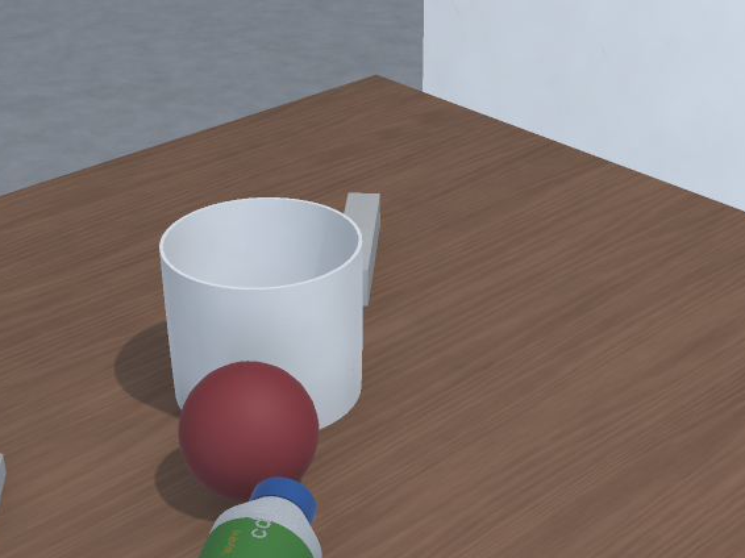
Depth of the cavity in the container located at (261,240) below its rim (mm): 81
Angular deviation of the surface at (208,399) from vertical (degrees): 53
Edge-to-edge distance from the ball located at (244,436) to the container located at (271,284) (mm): 5
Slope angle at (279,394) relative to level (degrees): 35
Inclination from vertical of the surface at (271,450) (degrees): 16
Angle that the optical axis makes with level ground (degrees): 29
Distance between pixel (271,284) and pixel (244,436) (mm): 169
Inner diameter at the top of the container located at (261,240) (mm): 100
